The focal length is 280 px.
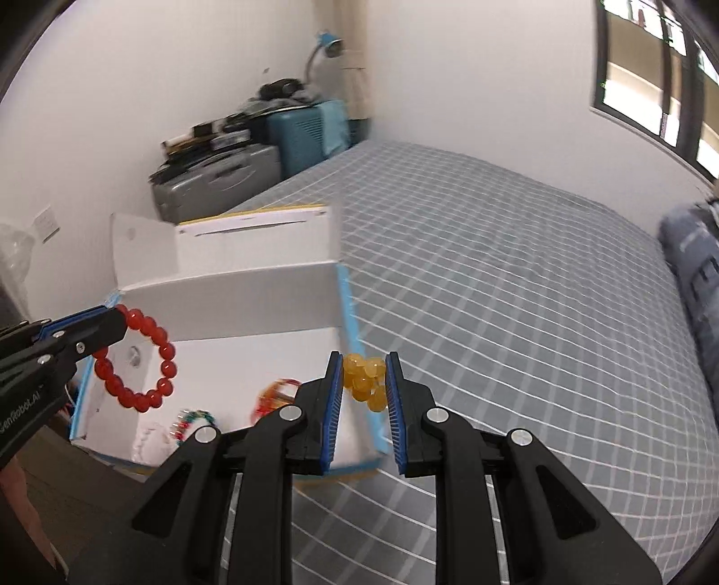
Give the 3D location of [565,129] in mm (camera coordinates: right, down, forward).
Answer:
(747, -614, 703)

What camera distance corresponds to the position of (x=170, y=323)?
33.9 centimetres

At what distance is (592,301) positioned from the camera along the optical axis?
488 millimetres

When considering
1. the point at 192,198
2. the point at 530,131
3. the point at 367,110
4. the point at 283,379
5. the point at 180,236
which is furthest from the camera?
the point at 367,110

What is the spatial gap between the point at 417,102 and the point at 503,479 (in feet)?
4.17

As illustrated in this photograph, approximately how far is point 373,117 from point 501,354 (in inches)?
46.92

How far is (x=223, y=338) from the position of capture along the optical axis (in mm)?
381

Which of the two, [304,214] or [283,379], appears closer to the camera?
[283,379]

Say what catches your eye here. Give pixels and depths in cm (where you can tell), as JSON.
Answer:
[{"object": "red bracelet", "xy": [135, 396]}, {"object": "box", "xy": [234, 288], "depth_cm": 32.6}, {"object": "dark floor", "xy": [67, 486]}, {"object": "yellow bead bracelet", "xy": [366, 380]}, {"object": "grey checked cover", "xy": [517, 288], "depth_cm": 51.1}]

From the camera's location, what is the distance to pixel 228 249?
0.51 m

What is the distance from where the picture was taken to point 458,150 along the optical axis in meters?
1.01

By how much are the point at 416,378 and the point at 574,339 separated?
32.6cm

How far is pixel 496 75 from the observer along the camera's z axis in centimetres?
72.8

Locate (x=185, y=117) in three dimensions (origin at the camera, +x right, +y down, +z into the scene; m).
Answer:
(-0.655, -0.637, 0.691)

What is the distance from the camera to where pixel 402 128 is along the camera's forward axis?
1.08m

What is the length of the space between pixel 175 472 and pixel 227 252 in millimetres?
541

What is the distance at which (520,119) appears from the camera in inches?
31.10

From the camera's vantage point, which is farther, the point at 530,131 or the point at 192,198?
the point at 530,131
